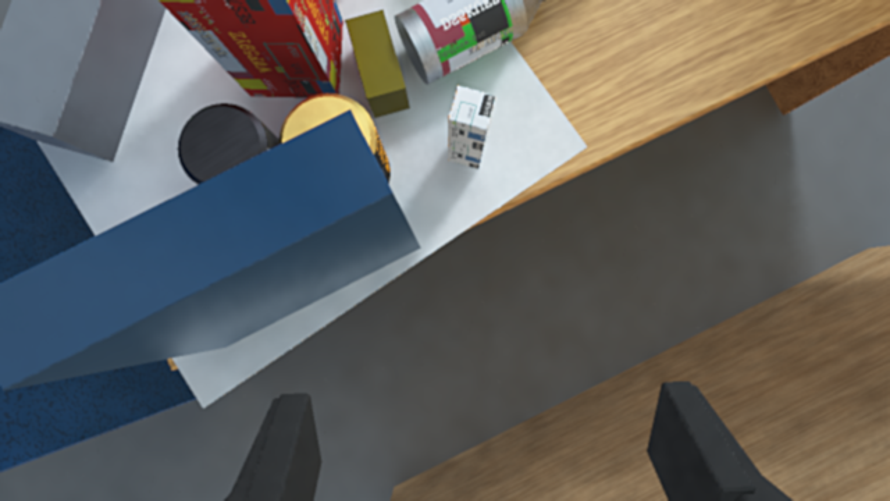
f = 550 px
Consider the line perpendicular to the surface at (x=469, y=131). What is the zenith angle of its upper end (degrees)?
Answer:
89
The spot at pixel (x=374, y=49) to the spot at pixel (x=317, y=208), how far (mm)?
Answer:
270
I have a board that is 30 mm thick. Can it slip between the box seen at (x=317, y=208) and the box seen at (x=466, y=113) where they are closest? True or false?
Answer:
true
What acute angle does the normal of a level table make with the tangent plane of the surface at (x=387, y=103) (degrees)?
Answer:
0
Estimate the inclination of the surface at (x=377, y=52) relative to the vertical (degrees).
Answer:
90
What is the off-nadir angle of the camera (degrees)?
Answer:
6
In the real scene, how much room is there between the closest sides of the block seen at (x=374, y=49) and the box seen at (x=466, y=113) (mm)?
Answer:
51
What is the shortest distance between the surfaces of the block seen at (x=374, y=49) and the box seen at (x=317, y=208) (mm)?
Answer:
86
